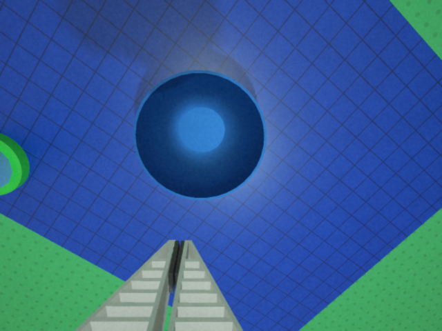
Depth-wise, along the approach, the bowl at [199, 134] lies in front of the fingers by 9.4 inches.
